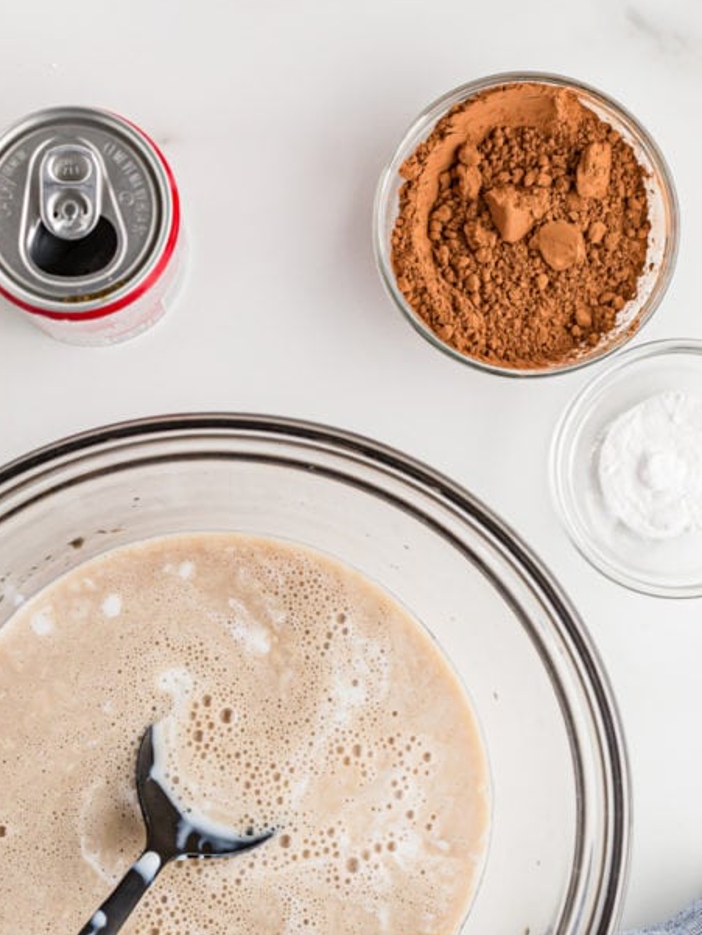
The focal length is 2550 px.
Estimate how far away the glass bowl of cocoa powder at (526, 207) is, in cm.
67.8
